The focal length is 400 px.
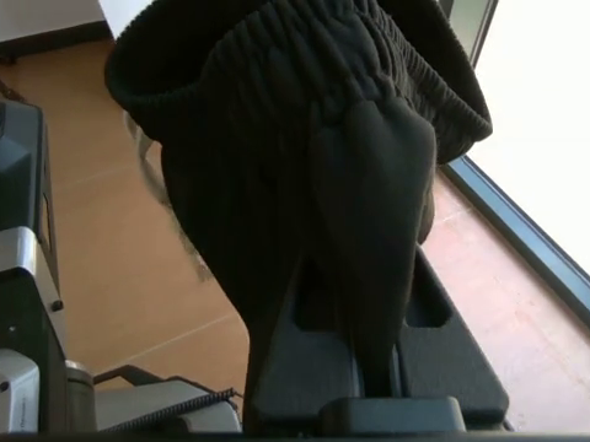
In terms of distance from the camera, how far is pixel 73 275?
1.426 m

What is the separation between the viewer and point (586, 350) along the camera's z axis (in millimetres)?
1077

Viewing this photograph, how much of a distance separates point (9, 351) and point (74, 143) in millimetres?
1745

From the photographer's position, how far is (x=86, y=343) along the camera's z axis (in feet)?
4.179

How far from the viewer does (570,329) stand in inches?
43.96

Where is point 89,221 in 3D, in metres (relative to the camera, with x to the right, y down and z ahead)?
(-0.788, 0.003, 1.579)

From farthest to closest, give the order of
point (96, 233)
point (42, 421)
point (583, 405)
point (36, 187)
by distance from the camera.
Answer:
point (96, 233) → point (583, 405) → point (36, 187) → point (42, 421)

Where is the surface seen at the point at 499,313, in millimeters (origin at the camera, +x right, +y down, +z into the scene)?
(623, 283, 1160)

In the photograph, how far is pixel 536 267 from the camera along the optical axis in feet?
4.121

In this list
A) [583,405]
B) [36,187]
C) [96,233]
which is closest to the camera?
[36,187]

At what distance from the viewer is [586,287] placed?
1.170m

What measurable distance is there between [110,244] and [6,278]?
46.50 inches

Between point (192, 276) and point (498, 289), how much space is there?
3.307 ft

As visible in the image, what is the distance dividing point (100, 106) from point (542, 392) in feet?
7.145

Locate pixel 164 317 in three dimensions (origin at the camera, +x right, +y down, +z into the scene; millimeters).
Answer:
(-417, 310, 1305)

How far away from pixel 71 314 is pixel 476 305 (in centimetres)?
128.6

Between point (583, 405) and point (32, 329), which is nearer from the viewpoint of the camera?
point (32, 329)

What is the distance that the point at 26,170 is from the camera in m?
0.468

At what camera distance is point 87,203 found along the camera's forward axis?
163.9 centimetres

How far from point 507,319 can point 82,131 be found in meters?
1.933

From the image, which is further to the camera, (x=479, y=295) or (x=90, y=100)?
(x=90, y=100)

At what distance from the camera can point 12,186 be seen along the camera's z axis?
1.481 feet

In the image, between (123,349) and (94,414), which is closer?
(94,414)
